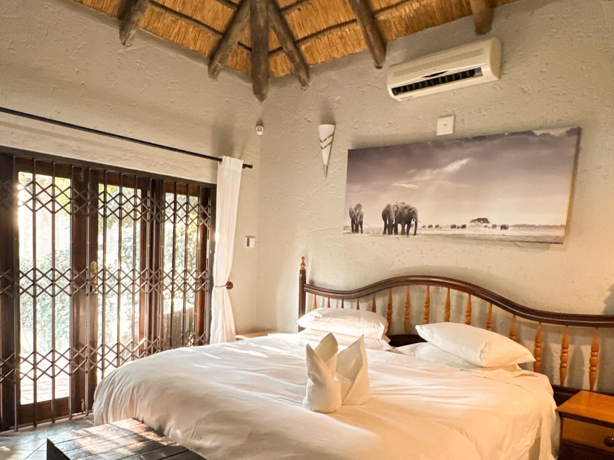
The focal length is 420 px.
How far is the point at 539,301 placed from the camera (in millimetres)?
2580

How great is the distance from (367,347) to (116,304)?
1937 mm

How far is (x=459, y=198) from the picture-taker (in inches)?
112

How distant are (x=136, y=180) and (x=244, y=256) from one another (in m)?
1.26

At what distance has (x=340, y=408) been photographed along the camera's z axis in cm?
175

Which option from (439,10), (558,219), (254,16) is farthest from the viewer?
(254,16)

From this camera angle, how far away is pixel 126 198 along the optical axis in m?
3.32

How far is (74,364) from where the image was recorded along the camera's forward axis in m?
3.03

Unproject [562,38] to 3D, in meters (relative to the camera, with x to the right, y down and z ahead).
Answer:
(1.54, -1.15, 2.55)

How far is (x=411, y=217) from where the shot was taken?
309 cm

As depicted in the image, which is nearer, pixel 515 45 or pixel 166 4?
pixel 515 45

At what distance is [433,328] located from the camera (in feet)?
8.58

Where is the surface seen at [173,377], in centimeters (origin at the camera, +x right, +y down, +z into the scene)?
(-64, 71, 204)

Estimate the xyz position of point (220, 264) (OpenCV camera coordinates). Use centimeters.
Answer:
(-78, 31, 378)

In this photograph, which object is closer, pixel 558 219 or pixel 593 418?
pixel 593 418

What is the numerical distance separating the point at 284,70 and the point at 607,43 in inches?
100

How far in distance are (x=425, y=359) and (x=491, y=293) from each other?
0.61 metres

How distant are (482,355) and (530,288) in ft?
2.09

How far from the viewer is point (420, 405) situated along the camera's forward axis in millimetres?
1782

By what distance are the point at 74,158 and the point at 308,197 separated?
188cm

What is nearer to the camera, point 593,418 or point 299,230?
point 593,418

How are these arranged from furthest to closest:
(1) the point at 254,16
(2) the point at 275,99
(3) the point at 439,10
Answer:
(2) the point at 275,99, (1) the point at 254,16, (3) the point at 439,10

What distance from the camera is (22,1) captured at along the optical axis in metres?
2.75
